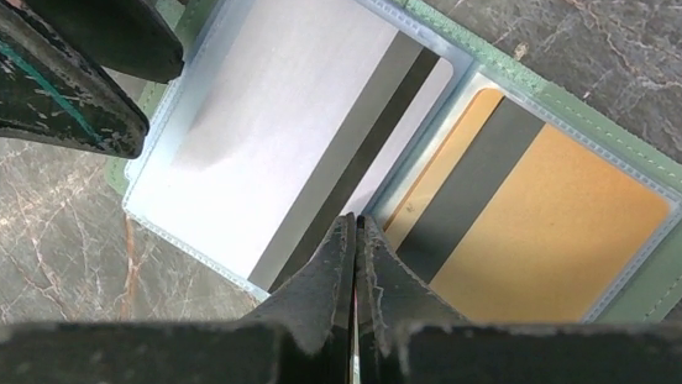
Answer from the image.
the sage-green card holder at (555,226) left/right from fingers	right 5.1 cm
the sage-green card holder observed depth	13.6 cm
